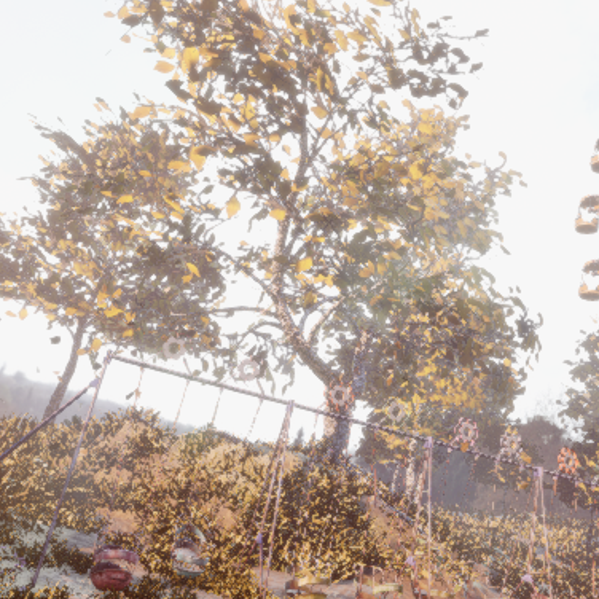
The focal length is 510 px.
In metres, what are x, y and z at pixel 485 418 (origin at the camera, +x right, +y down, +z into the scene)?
(23.46, 15.04, 61.26)

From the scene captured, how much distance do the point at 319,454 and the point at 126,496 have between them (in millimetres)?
11617

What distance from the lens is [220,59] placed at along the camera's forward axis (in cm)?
2124

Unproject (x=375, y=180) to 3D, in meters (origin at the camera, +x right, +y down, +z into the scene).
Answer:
(3.85, -5.73, 25.42)

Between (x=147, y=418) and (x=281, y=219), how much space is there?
15.1 meters

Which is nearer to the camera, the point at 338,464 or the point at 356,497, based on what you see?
the point at 356,497

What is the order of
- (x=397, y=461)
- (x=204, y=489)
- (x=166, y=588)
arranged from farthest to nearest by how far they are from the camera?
(x=397, y=461), (x=204, y=489), (x=166, y=588)

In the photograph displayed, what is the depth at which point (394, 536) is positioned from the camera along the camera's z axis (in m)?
25.3

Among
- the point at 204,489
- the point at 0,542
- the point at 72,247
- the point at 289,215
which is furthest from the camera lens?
the point at 72,247

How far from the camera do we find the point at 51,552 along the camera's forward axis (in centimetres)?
1532

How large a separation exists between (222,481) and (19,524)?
886 centimetres

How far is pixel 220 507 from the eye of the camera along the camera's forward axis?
73.3 ft

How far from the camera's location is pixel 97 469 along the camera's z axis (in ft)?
87.1

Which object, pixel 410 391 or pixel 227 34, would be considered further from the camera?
pixel 410 391

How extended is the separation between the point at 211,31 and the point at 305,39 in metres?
4.48

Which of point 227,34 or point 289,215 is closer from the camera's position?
point 227,34

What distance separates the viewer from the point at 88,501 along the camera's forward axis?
976 inches

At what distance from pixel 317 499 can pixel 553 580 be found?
19327mm

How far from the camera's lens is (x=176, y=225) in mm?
25087

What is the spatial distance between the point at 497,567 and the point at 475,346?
1533cm

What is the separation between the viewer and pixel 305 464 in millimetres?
24040

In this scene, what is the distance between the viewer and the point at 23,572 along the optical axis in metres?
13.4

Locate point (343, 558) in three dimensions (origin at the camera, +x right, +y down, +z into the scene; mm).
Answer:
(2008, 11571, 21723)
